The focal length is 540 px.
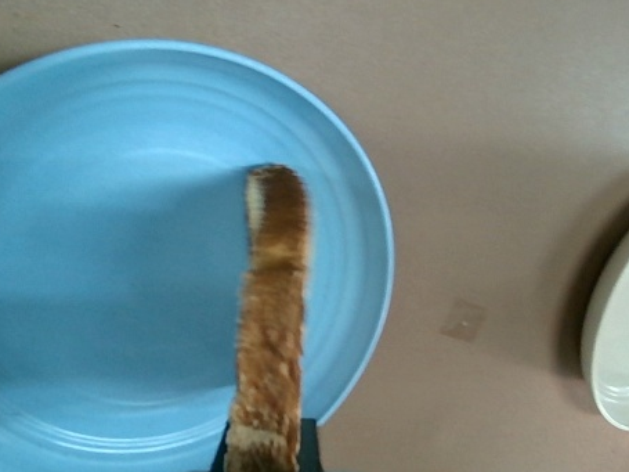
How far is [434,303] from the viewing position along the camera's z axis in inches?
12.01

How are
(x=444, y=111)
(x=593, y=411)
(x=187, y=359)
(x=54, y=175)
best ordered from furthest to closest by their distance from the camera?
(x=593, y=411) → (x=444, y=111) → (x=187, y=359) → (x=54, y=175)

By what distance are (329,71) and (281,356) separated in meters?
0.16

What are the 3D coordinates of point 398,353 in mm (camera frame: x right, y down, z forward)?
(48, 67, 306)

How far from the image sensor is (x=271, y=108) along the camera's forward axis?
0.699 ft

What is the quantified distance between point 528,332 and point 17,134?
30.8cm

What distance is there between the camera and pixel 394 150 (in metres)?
0.26

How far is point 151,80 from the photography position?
192 mm

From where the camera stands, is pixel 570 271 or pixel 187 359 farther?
pixel 570 271

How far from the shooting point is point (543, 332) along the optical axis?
0.35 m

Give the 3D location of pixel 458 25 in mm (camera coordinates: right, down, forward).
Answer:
(67, -99, 254)

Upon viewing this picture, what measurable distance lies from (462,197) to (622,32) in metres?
0.13

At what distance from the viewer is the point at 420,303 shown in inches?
11.83

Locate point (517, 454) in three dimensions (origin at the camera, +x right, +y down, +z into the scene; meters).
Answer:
(0.148, 0.160, 0.387)

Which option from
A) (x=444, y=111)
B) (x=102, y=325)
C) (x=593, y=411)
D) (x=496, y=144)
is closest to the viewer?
(x=102, y=325)

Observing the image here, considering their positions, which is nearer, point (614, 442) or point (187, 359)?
point (187, 359)

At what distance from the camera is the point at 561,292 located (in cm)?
34.8

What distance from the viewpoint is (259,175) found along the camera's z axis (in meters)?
0.17

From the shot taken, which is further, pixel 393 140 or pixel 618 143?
pixel 618 143

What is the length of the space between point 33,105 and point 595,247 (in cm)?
32.7

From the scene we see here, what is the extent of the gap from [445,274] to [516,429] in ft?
0.51

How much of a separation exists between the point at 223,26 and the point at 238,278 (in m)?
0.11

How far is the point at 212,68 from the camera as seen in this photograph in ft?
0.64
